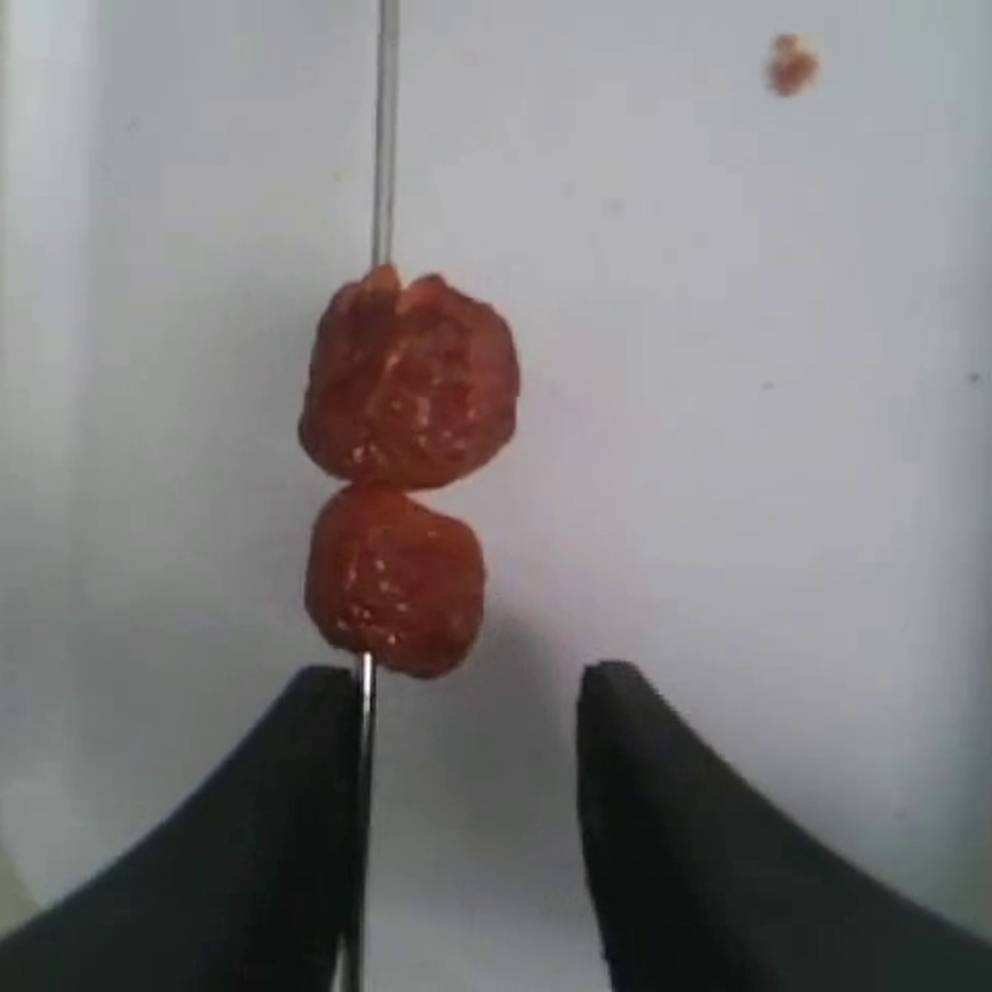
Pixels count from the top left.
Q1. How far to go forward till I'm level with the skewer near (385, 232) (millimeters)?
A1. 60

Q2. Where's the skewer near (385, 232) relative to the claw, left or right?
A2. left

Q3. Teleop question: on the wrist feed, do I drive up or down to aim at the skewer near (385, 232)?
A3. up

